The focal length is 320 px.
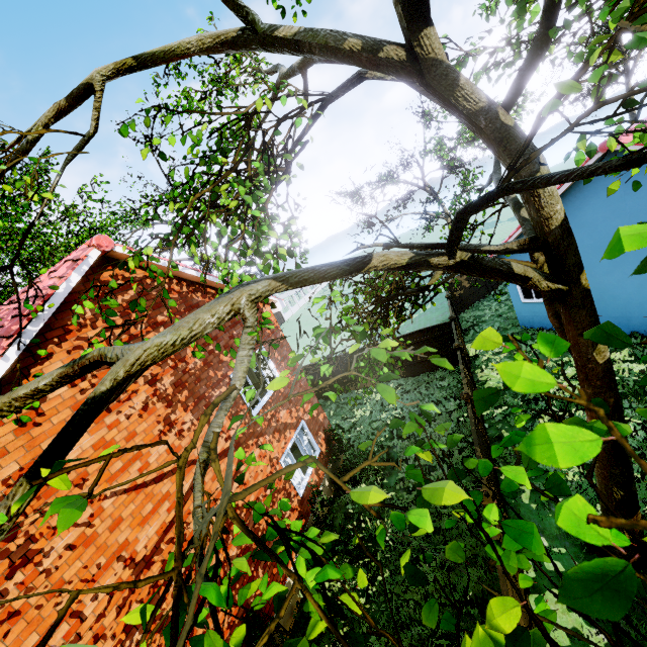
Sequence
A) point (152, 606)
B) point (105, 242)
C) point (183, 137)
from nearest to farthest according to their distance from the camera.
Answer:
point (152, 606) < point (183, 137) < point (105, 242)

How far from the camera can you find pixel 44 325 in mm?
5461

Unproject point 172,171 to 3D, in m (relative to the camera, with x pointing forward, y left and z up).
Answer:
(4.41, 2.06, 2.08)

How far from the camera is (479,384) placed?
13.5 metres

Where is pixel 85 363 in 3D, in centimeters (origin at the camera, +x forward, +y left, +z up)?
(216, 159, -27)

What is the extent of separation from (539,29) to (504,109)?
76cm

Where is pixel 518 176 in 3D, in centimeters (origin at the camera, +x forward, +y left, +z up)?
(417, -251, 190)

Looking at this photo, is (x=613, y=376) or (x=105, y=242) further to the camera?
(x=105, y=242)

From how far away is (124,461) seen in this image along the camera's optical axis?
5867 millimetres

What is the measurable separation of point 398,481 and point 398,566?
273 centimetres

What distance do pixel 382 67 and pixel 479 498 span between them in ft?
14.9

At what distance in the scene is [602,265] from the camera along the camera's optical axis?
38.9ft

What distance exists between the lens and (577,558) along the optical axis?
6.80 metres

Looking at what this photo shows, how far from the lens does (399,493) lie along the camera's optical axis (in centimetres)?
1010

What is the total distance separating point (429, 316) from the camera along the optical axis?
23.4 m

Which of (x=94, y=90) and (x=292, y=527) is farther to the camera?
(x=94, y=90)

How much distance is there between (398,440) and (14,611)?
10.9 meters

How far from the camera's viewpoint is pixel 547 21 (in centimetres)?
349

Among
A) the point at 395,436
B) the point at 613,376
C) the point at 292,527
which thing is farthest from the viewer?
the point at 395,436

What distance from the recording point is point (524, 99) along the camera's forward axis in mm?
9375

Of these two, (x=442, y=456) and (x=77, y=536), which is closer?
(x=77, y=536)

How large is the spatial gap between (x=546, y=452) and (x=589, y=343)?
5169 millimetres

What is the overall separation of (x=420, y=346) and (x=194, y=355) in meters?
13.4
